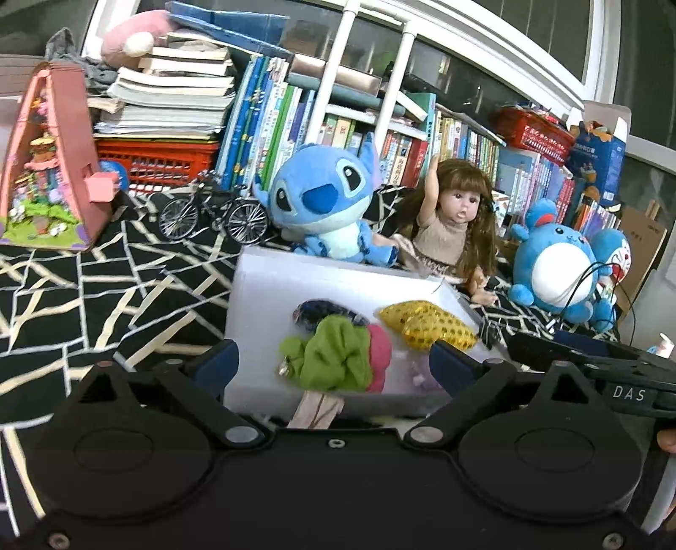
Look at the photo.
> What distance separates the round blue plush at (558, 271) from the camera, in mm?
Roughly 502 millimeters.
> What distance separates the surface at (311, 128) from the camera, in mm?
Roughly 470 millimeters.
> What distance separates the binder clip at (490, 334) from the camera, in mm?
Roughly 342 millimeters.
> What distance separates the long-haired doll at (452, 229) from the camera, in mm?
Roughly 508 millimeters.
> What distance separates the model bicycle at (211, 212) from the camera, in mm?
Roughly 446 millimeters.
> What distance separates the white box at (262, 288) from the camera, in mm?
Roughly 361 millimeters.
